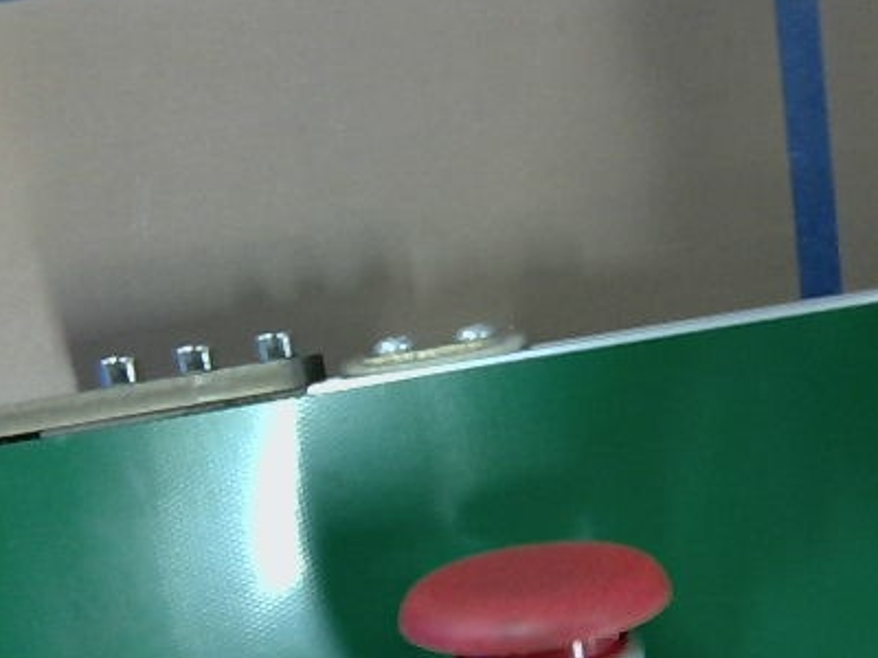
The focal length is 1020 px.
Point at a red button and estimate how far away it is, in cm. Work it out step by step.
Pixel: (547, 595)
Opposite edges: (401, 615), (669, 582)
Span in pixels = sqrt((669 - 401)**2 + (615 - 582)**2) = 270 px
Actual span ~ 3.9 cm
Depth = focal length * actual span / span in pixels = 1020 * 3.9 / 270 = 14.7 cm
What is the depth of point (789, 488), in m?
0.182
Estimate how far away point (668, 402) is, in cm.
18.0
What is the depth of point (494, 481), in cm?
18.2
